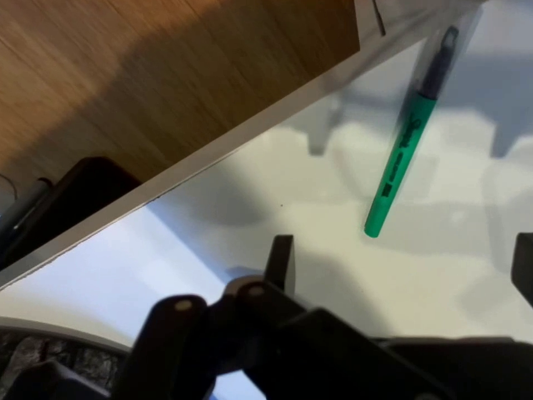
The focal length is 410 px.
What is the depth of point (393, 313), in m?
0.304
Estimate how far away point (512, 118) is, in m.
0.201
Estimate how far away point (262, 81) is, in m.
0.960
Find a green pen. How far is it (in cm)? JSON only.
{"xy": [422, 106], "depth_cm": 18.8}
